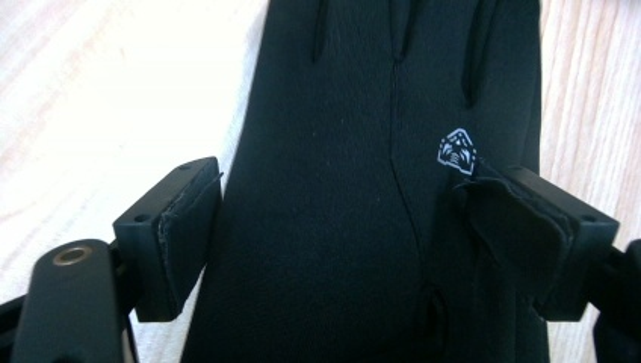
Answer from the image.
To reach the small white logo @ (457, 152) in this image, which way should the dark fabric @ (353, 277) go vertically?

up

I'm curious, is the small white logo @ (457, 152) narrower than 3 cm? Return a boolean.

True

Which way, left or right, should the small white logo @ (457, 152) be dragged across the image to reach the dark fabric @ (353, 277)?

left

